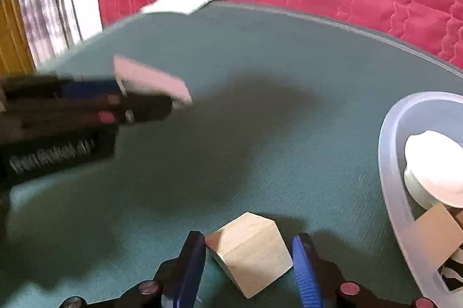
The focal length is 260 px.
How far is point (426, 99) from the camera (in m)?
0.166
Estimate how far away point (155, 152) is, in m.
0.180
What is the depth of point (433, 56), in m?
0.315
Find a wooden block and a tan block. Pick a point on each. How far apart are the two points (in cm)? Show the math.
Wooden block: at (250, 249), depth: about 11.3 cm
Tan block: at (441, 236), depth: about 10.8 cm
Gap in the image plane: about 10.4 cm
Depth gap = 11.3 - 10.8 = 0.5 cm
Distance = sqrt(gap in the image plane^2 + depth gap^2) = sqrt(10.4^2 + 0.5^2) = 10.4 cm
